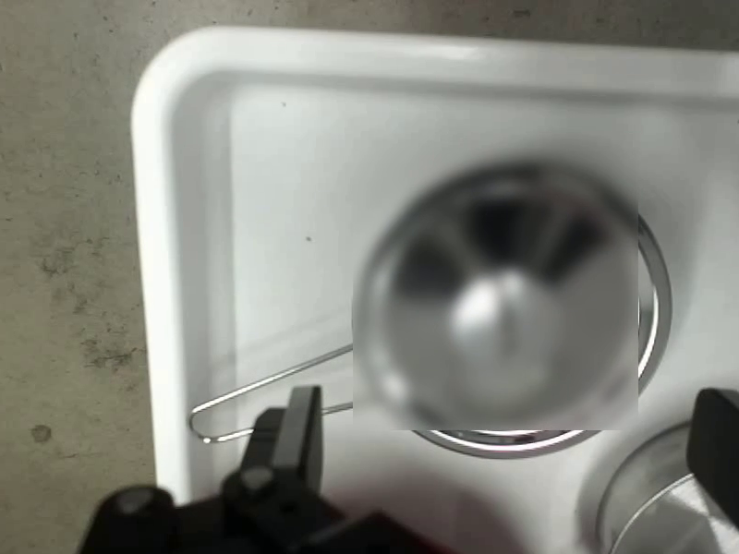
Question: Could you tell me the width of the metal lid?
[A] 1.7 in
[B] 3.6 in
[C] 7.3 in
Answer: B

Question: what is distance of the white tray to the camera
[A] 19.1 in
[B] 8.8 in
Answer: B

